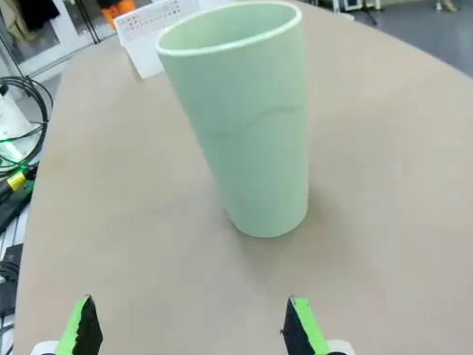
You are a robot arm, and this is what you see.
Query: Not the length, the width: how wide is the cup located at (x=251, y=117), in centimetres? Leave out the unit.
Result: 7.3
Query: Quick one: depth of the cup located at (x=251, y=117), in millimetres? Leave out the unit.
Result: 178
